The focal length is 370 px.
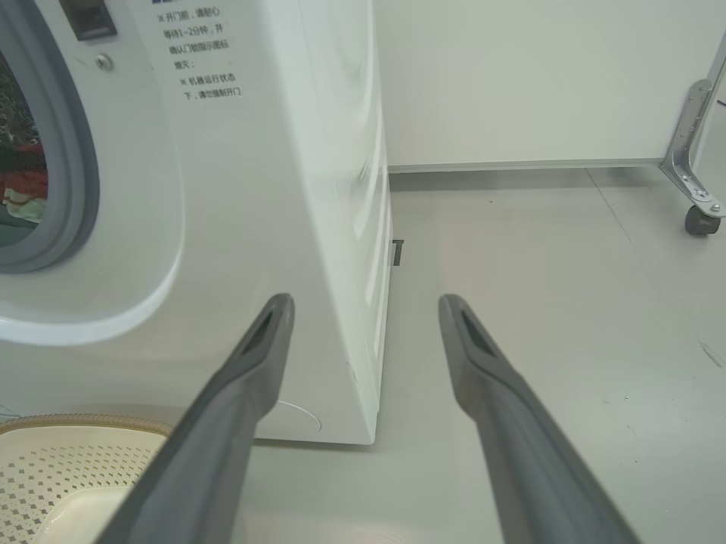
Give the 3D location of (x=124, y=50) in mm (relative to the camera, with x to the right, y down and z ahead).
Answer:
(-110, -102, 162)

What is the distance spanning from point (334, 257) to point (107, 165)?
0.470 feet

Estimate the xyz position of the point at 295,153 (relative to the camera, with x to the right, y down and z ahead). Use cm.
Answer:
(-3.3, -5.7, 17.6)

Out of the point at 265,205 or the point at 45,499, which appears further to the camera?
the point at 45,499

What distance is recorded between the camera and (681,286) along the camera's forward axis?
1.838 ft

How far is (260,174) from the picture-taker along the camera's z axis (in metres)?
0.184

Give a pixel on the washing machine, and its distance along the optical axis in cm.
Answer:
(231,190), 19.2 cm

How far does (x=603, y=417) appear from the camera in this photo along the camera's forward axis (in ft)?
1.425

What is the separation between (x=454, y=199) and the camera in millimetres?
790

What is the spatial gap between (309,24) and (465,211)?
2.050 feet

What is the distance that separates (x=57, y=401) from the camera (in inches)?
15.77

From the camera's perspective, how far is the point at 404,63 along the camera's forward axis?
2.082 feet

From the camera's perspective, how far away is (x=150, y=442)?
0.340m

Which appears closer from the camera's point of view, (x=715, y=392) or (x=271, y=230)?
(x=271, y=230)

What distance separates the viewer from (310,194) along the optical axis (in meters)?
0.193

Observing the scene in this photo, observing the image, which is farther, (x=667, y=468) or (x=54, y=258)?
(x=667, y=468)

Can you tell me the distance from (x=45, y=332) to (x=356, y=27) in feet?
1.240

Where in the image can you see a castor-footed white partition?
[548,75]

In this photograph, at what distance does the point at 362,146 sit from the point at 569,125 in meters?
0.530
